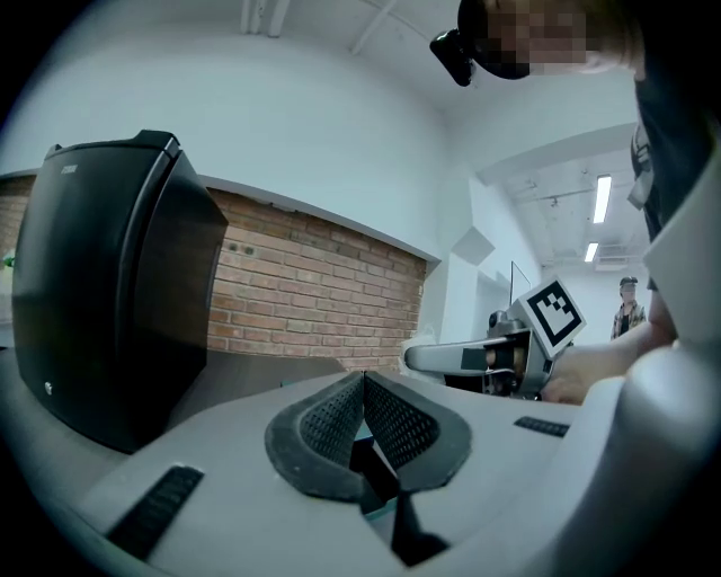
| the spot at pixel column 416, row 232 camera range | 0.952 m |
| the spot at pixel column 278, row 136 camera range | 0.563 m |
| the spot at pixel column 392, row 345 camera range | 1.028 m |
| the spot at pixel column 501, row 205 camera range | 1.890 m |
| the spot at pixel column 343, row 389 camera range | 0.082 m |
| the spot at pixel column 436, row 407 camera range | 0.059 m |
